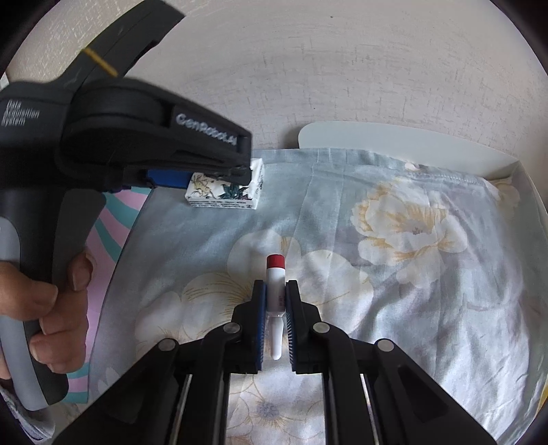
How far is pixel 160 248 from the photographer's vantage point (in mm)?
193

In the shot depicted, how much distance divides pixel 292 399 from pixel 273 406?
14 mm

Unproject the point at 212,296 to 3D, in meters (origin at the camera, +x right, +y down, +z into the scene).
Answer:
(-0.047, 0.053, 0.156)

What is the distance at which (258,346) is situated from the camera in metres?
0.072

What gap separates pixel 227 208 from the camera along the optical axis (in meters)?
0.197

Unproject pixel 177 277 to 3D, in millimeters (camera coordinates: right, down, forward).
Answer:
(-84, 42, 169)

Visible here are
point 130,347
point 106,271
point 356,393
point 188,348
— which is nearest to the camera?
point 356,393

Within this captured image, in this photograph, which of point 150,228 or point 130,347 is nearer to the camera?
point 130,347

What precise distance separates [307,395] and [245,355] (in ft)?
0.241

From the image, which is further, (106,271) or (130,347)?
(106,271)

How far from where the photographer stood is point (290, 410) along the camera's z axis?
9.6 cm

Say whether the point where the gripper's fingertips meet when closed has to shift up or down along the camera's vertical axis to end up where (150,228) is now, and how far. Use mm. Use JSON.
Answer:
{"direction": "up", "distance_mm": 38}

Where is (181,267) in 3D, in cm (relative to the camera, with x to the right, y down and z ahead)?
(-8.1, 3.4, 17.4)

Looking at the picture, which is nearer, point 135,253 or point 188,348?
point 188,348

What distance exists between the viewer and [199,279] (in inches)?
6.48

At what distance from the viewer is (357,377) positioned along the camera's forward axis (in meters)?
0.050

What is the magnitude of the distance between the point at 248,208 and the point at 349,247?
9.6 cm

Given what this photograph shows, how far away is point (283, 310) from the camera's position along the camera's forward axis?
0.115 metres

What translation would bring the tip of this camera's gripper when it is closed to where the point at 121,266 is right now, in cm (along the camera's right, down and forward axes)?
(-17.9, 0.8, 7.0)

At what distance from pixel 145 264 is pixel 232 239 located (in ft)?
0.336

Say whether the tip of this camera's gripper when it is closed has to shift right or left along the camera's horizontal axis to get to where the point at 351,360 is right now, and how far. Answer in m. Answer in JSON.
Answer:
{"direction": "right", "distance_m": 0.026}

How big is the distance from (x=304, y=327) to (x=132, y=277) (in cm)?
19.5

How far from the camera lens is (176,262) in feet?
0.584

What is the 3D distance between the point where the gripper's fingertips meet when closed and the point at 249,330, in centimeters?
5.1

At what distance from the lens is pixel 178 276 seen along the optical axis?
17.0cm

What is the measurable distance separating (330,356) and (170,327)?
14.0 cm

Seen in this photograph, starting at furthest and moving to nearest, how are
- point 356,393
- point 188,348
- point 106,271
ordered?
point 106,271 → point 188,348 → point 356,393
